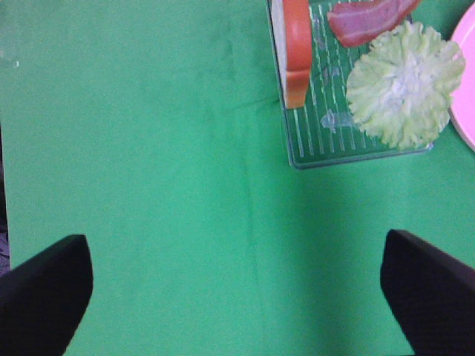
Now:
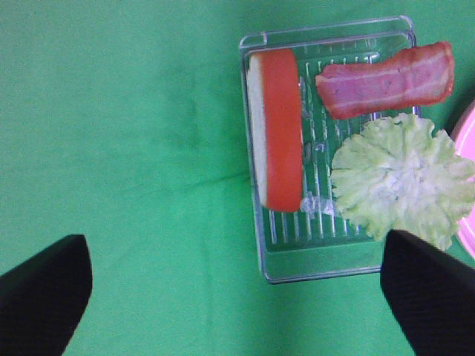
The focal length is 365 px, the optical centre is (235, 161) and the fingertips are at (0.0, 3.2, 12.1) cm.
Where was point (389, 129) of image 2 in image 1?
[389, 42]
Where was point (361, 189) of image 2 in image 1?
[373, 102]
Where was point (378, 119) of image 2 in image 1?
[379, 36]
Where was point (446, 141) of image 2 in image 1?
[434, 34]
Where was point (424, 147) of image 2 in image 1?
[417, 45]
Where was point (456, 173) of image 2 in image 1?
[445, 57]
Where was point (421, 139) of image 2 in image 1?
[415, 39]
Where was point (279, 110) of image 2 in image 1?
out of view
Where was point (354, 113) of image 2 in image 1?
[361, 41]
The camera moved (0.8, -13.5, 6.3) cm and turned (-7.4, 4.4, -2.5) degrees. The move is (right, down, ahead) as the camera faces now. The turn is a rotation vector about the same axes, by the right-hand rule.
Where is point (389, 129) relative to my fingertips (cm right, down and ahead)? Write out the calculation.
In image 1: (389, 42)
Lens distortion: small
With the camera's turn undone = (389, 42) rotated by (7.4, -4.4, 2.5) degrees = (370, -2)
Parallax in y = -2 − 129 = -131 px
Pixels from centre = -2 − 161 = -163 px
Depth = (focal length × move down − pixels from centre × move ahead) / parallax = (365 × (-13.5) − (-163) × 6.3) / (-131) = (-4927.5 − (-1026.9)) / (-131) = -3900.6 / (-131) = 29.8 cm
Right of the camera ≈ 12.4 cm
Down from the camera ≈ -2.6 cm
Offset = (right, down, depth) − fingertips = (12.4, -2.6, 29.8) − (0.0, 3.2, 12.1) = (12.4, -5.8, 17.7) cm
Between the fingers? no
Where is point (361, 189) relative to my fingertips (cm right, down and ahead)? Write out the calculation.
In image 1: (373, 102)
Lens distortion: small
With the camera's turn undone = (373, 102) rotated by (7.4, -4.4, 2.5) degrees = (349, 60)
Parallax in y = 60 − 189 = -129 px
Pixels from centre = 60 − 161 = -101 px
Depth = (focal length × move down − pixels from centre × move ahead) / parallax = (365 × (-13.5) − (-101) × 6.3) / (-129) = (-4927.5 − (-636.3)) / (-129) = -4291.2 / (-129) = 33.3 cm
Right of the camera ≈ 11.3 cm
Down from the camera ≈ 2.5 cm
Offset = (right, down, depth) − fingertips = (11.3, 2.5, 33.3) − (0.0, 3.2, 12.1) = (11.3, -0.7, 21.2) cm
Between the fingers? no
